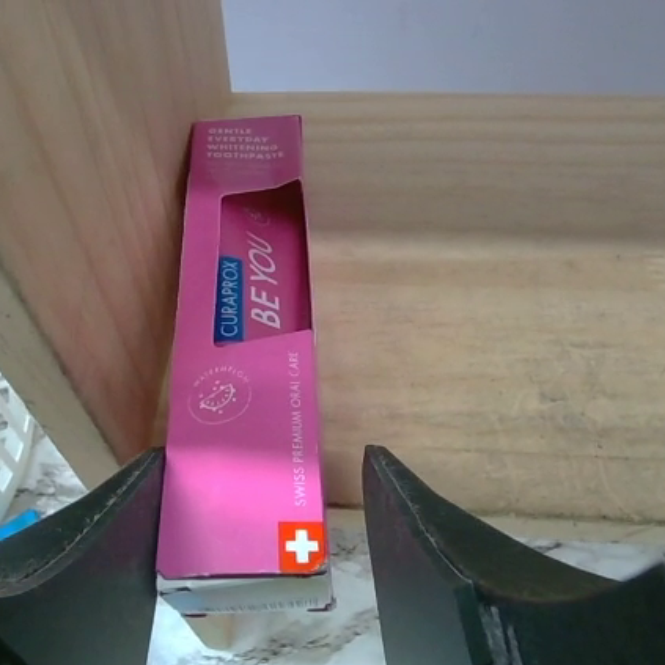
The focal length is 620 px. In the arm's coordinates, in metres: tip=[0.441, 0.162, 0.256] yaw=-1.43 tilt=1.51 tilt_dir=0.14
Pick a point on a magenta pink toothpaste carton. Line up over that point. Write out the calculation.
Magenta pink toothpaste carton: pixel (250, 455)
Going straight down, the gripper lands at: (265, 462)
Gap right in the image ≈ -0.002 m
Gap up in the image ≈ -0.005 m
Image right, in the arm's axes = (cos(yaw), sin(yaw)) = (cos(-1.43), sin(-1.43)) = (0.140, -0.990)
Image up, in the arm's axes = (-sin(yaw), cos(yaw)) = (0.990, 0.140)
Move = gap right · image right + gap up · image up = -0.002 · (0.140, -0.990) + (-0.005) · (0.990, 0.140) = (-0.005, 0.001) m
New position = tip + move = (0.441, 0.162) + (-0.005, 0.001) = (0.436, 0.163) m
Distance to move = √((-0.005)² + 0.001²) = 0.005 m
Already lined up (within 0.02 m)? 0.005 < 0.02, so yes
